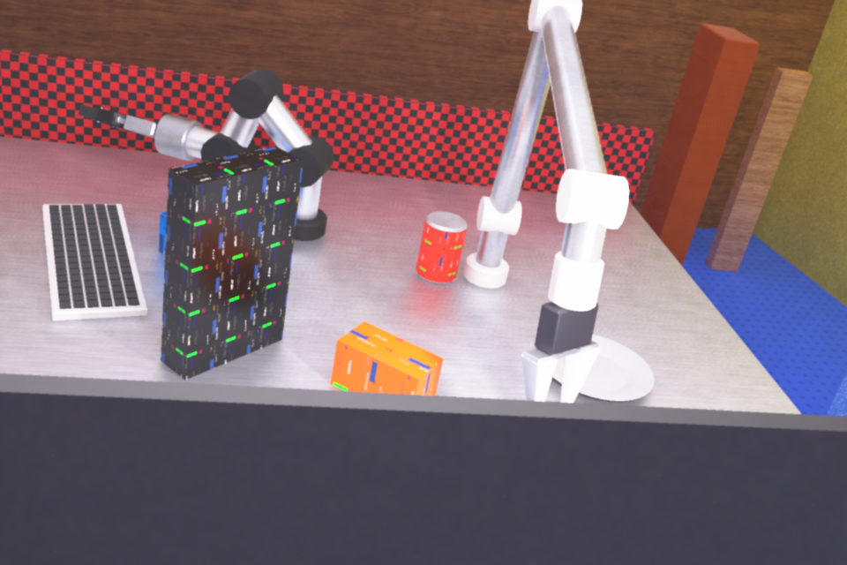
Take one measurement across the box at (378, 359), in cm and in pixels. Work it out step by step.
Real size ~ 14.7 cm
Opposite edges: (335, 353), (440, 369)
Size in the image = sqrt((440 - 335)**2 + (369 - 353)**2) = 106 px
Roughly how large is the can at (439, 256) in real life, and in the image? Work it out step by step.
Real size ~ 12.5 cm
Opposite edges: (434, 283), (448, 213)
Size in the image = sqrt((448 - 434)**2 + (283 - 213)**2) = 71 px
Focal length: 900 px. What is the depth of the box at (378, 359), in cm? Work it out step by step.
Distance = focal length * real size / size in the image = 900 * 14.7 / 106 = 124.8 cm
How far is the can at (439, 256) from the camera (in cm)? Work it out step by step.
Distance = focal length * real size / size in the image = 900 * 12.5 / 71 = 158.5 cm
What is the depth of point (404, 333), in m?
1.434
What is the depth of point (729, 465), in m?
0.725
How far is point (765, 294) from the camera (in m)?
3.981
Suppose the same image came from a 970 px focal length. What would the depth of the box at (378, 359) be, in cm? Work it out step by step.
Distance = focal length * real size / size in the image = 970 * 14.7 / 106 = 134.5 cm
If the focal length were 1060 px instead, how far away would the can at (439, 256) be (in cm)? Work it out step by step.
Distance = focal length * real size / size in the image = 1060 * 12.5 / 71 = 186.6 cm
